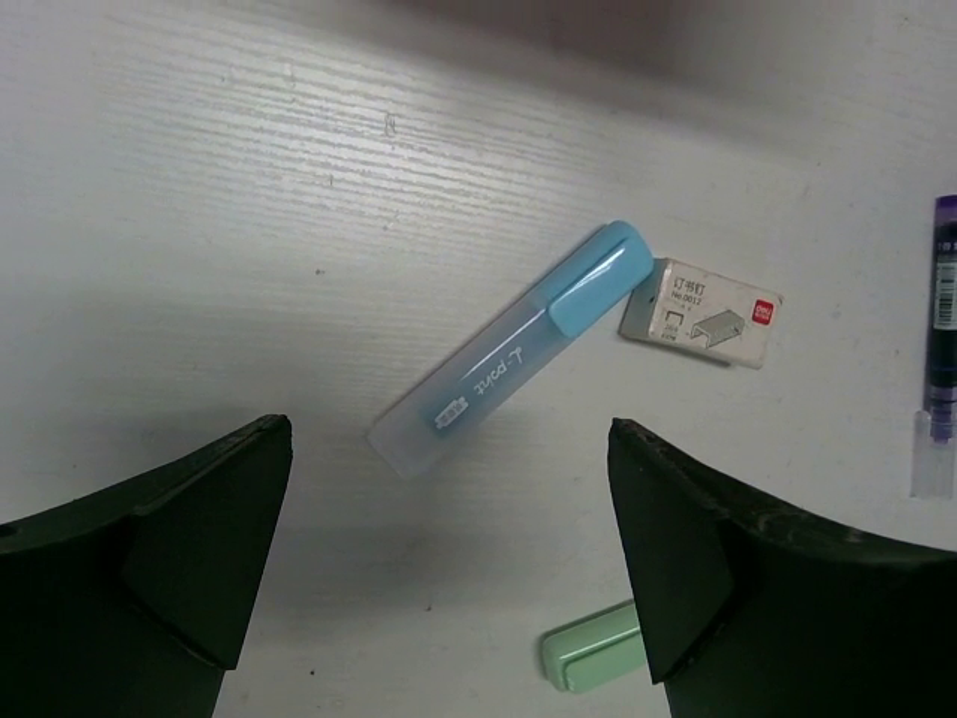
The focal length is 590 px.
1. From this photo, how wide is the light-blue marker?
~24 mm
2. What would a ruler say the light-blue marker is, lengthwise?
~119 mm
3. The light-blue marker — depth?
~203 mm
